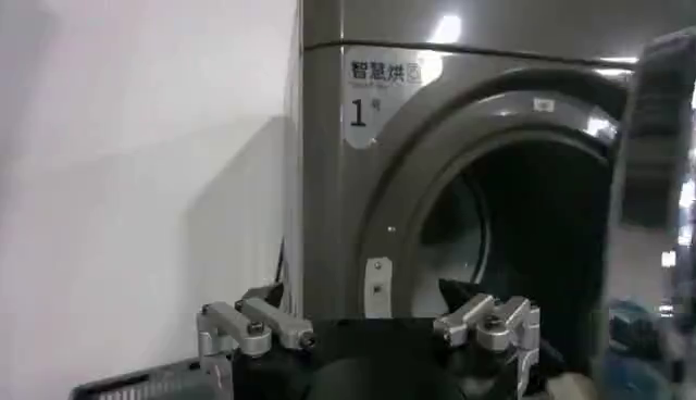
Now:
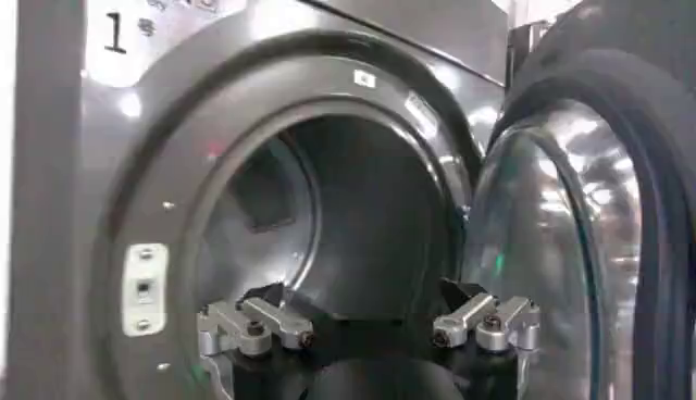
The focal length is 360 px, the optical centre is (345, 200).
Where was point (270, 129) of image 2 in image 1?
[459, 165]
